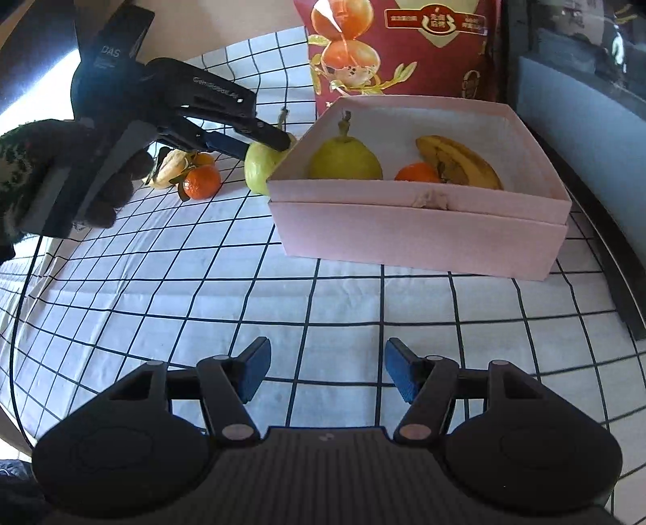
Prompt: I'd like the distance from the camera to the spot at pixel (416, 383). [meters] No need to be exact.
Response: ~0.09 m.

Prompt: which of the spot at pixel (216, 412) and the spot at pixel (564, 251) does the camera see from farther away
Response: The spot at pixel (564, 251).

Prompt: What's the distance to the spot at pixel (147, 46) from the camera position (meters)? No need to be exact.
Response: ~0.37 m.

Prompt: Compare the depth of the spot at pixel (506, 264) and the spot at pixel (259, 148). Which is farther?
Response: The spot at pixel (259, 148).

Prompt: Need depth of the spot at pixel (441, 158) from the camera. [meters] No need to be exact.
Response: ~0.26 m.

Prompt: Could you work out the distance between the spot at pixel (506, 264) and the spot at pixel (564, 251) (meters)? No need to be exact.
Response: ~0.07 m.

